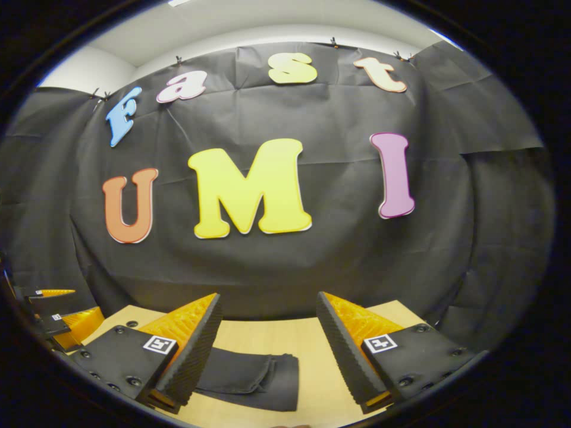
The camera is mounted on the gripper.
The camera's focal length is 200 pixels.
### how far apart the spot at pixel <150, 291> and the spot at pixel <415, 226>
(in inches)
41.1 inches

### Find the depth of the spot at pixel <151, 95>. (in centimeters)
54.0 centimeters

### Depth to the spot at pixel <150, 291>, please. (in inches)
21.2 inches

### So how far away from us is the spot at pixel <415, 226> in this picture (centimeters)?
60.0 centimeters

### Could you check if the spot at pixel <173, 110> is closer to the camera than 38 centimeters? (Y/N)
N

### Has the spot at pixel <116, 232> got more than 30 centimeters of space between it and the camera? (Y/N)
Y

